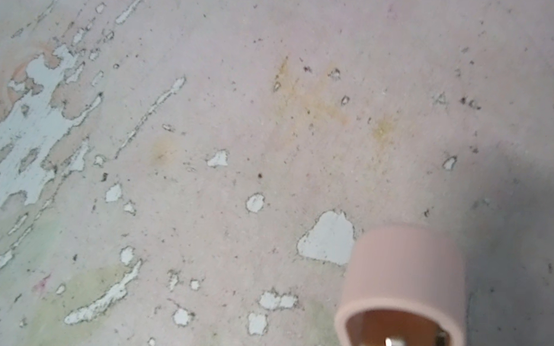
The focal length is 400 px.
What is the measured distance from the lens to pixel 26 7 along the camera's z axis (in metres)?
0.23

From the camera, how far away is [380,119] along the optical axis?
0.14m

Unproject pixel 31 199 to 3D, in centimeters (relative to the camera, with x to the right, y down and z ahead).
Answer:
(-10.4, 1.3, 19.5)

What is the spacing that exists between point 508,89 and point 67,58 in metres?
0.19

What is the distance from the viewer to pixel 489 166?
12.0 centimetres

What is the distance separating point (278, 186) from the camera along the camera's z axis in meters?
0.15

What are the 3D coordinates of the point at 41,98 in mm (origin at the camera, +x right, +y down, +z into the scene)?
(-103, -29, 208)

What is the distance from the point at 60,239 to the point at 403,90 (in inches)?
5.92

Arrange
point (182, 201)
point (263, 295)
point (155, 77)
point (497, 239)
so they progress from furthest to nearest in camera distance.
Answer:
point (155, 77), point (182, 201), point (263, 295), point (497, 239)

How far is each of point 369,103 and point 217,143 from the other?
6.1 centimetres

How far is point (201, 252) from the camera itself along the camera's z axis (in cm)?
15.5

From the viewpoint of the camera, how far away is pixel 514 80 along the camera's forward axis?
12.4 centimetres

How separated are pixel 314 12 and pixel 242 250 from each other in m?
0.09

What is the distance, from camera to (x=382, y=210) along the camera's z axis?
0.13 m

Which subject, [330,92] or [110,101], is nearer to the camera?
[330,92]

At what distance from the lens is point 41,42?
21.6 cm

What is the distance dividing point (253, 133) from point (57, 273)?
100mm

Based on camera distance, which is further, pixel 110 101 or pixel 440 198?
pixel 110 101

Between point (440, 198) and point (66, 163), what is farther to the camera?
point (66, 163)

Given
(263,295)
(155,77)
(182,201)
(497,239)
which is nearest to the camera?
(497,239)

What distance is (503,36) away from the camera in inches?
5.10

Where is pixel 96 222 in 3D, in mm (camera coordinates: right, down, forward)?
(-72, 21, 178)

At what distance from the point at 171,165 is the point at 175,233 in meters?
0.03
